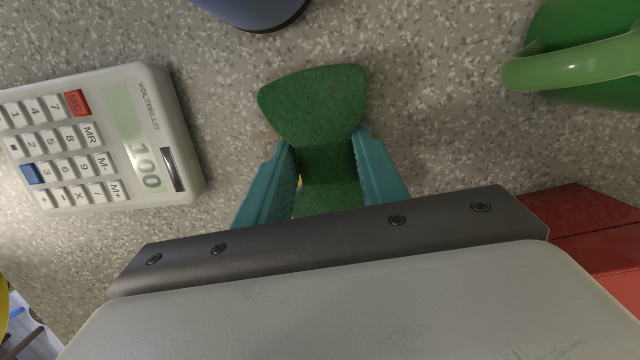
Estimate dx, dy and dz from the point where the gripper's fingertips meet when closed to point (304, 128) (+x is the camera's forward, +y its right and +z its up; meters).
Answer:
(-0.028, -0.012, 0.006)

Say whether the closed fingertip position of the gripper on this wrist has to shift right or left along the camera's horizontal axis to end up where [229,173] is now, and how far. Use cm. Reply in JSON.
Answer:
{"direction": "left", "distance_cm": 7.4}

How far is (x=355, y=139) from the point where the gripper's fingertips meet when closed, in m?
0.039

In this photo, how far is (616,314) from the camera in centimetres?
3.9

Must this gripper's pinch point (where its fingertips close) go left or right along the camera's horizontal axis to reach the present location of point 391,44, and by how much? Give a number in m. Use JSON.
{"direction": "right", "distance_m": 0.043}

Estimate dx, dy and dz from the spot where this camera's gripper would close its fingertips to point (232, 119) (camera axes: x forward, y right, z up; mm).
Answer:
(6, -67, 20)

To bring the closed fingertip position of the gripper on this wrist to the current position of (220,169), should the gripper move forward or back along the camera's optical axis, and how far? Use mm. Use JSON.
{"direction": "forward", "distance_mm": 21}

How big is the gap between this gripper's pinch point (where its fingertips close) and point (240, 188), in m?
0.078

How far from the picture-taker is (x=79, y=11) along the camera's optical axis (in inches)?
6.77

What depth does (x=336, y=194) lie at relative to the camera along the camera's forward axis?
170 mm

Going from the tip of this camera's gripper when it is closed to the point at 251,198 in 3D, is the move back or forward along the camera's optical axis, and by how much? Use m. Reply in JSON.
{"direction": "back", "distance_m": 0.067}

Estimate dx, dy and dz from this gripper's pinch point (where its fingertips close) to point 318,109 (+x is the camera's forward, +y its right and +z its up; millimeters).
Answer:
(-33, -4, 17)

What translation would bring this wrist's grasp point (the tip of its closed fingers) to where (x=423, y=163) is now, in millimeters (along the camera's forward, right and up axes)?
(8, 73, -12)

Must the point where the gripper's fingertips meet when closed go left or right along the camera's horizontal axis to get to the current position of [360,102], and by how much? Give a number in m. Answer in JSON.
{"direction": "right", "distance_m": 0.020}

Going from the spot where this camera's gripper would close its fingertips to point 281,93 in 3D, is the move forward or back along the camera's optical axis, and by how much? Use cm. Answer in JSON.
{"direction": "back", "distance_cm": 3.4}

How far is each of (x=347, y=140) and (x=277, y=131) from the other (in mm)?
43

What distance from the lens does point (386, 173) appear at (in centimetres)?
10.9

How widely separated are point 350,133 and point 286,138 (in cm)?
3.9

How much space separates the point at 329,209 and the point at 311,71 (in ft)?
0.283

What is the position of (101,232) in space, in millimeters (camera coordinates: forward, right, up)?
(234, -196, -47)
